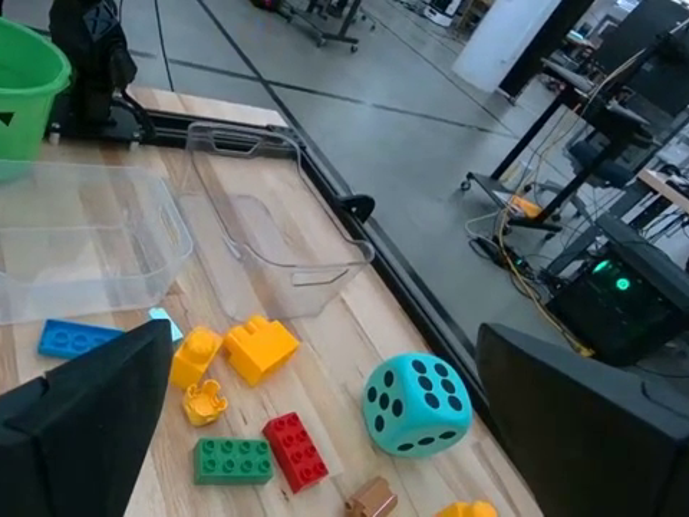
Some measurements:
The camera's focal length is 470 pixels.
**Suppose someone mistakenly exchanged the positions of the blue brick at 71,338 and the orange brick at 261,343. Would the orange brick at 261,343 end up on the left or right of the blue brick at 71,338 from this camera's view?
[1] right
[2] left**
[2]

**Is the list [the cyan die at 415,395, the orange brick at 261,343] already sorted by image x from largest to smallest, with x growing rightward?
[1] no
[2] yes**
[2]

